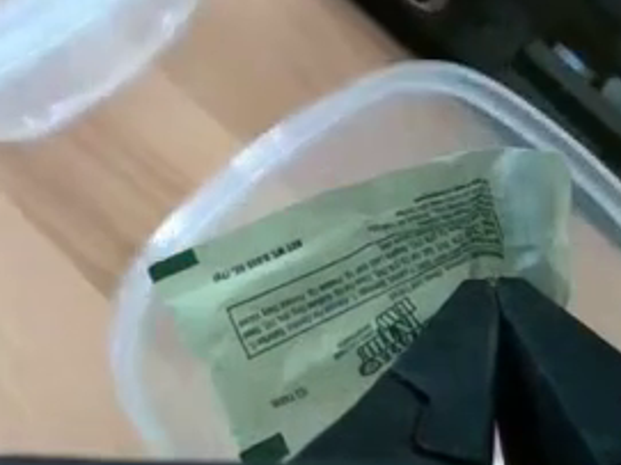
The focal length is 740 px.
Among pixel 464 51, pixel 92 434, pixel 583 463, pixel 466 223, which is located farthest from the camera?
pixel 464 51

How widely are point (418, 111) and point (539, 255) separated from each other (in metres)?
0.082

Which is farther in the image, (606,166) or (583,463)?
(606,166)

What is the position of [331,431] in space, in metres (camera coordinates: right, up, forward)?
(0.002, -0.017, 0.065)

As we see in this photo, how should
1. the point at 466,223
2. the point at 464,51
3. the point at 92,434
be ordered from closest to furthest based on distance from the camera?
the point at 466,223, the point at 92,434, the point at 464,51

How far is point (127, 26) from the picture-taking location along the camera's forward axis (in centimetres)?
17.3

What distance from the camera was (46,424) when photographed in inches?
6.53

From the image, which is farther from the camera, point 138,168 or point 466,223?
point 138,168

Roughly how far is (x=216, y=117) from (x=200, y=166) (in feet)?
0.043

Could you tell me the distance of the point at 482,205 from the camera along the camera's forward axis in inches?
4.54

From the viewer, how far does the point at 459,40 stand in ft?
0.611

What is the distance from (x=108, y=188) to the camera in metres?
0.180

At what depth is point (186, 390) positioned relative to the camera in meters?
0.167

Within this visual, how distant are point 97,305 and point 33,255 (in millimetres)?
19

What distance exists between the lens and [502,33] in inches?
7.22

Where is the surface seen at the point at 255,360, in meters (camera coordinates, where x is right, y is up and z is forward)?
(-0.008, -0.019, 0.115)

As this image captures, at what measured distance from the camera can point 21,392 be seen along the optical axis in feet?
0.549

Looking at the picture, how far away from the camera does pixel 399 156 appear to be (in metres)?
0.185

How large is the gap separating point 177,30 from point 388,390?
0.459 ft

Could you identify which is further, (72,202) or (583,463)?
(72,202)

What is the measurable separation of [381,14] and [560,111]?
5.4 centimetres

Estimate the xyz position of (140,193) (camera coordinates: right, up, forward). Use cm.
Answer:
(-3.9, 0.9, 18.0)

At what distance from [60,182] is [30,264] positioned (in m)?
0.020
